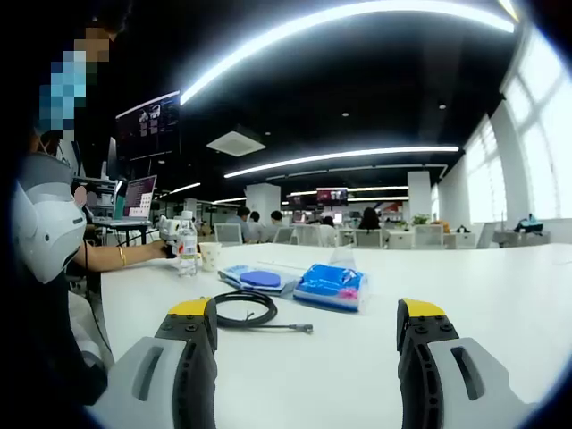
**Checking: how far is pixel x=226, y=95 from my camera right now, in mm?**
~2257 mm

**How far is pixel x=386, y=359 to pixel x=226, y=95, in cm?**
~313.7 cm

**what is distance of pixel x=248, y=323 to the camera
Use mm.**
~235 mm

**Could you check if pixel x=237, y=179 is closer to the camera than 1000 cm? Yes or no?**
yes

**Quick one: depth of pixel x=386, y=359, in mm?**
~156 mm

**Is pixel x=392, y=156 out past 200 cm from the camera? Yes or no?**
yes

